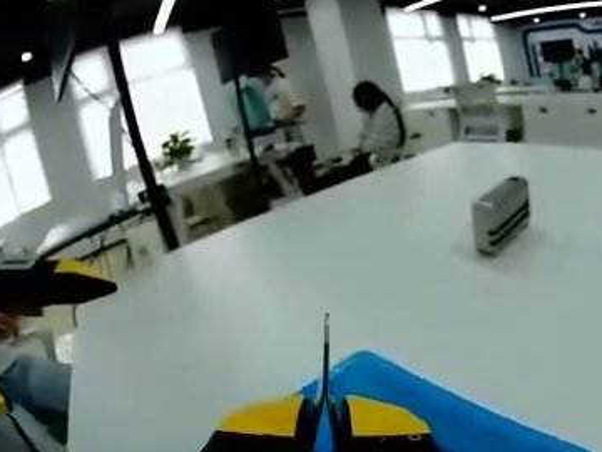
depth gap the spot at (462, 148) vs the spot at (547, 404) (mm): 805
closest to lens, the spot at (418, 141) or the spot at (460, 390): spot at (460, 390)
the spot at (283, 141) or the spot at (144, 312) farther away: spot at (283, 141)
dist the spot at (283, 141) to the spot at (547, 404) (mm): 2290
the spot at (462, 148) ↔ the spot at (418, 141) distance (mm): 2402
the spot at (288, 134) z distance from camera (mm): 2113
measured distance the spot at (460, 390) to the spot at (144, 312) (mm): 430
